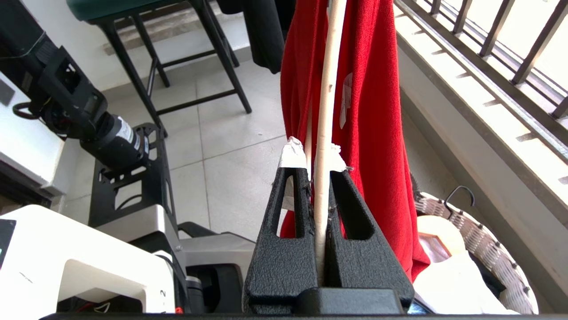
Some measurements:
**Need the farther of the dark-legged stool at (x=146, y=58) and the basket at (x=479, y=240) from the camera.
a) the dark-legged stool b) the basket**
a

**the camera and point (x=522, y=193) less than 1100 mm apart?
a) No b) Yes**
b

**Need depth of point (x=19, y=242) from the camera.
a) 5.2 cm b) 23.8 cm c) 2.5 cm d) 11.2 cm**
b

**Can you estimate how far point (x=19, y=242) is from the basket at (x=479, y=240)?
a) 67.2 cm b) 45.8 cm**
a

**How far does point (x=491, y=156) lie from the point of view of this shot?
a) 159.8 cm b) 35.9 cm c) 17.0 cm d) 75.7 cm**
d

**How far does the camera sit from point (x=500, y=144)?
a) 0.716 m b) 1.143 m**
a

